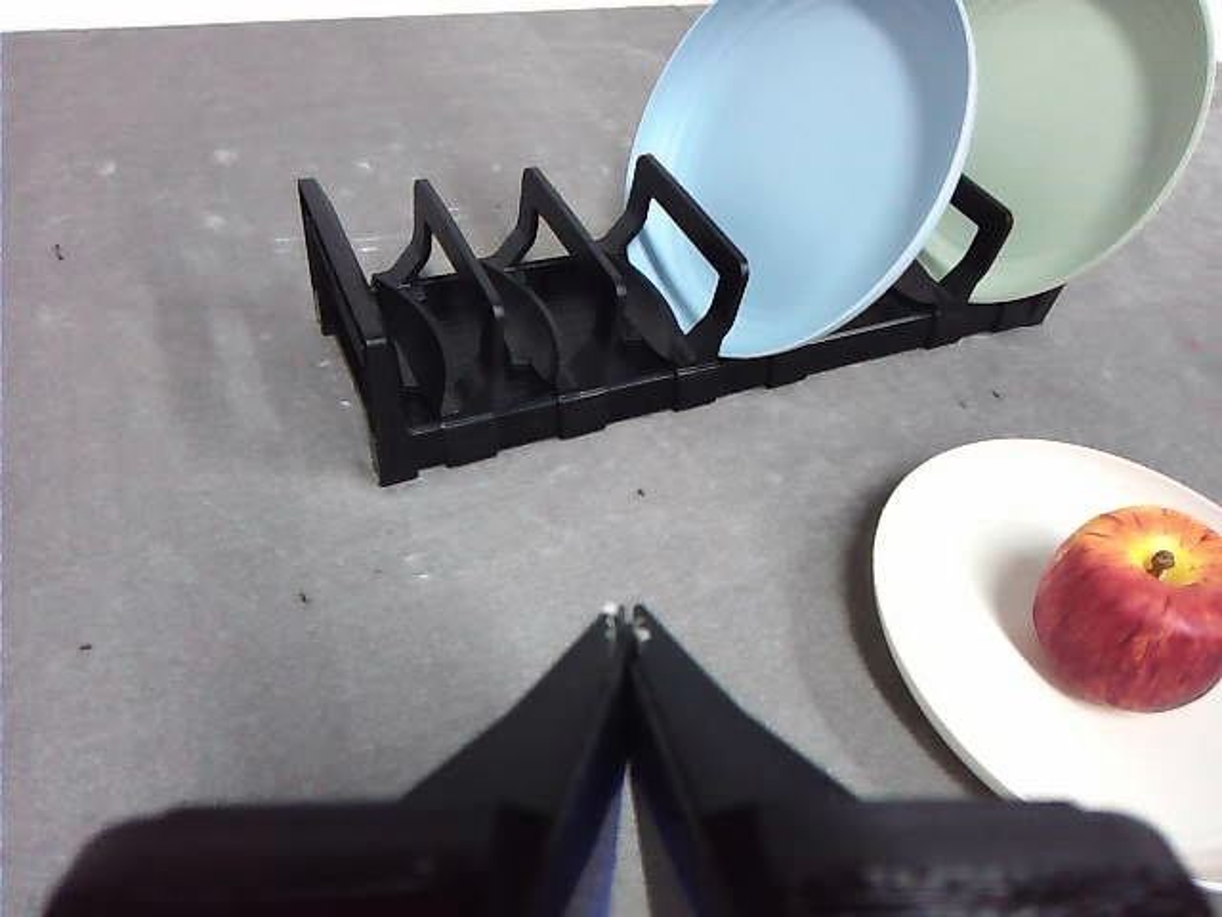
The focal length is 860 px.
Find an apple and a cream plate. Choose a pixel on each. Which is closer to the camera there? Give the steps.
Apple: at (1131, 591), depth ≈ 30.8 cm
Cream plate: at (974, 524), depth ≈ 39.8 cm
Comparison: 30.8 < 39.8
Answer: apple
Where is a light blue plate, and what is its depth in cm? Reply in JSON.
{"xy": [812, 119], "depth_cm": 43.0}
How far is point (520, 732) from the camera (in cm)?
9.1
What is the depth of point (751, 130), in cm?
45.9
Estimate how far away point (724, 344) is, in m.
0.42
